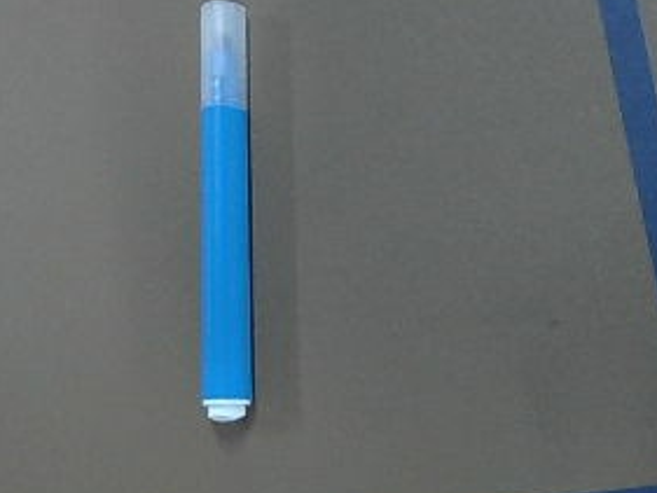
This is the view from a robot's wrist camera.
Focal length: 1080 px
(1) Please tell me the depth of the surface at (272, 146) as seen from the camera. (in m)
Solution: 0.345 m
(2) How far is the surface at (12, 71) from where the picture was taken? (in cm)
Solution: 38.7 cm
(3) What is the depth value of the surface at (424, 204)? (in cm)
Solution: 32.5 cm
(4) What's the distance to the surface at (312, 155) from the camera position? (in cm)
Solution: 34.0 cm
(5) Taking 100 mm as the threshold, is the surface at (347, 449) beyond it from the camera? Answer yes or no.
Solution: Yes
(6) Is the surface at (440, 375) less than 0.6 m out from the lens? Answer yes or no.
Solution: Yes
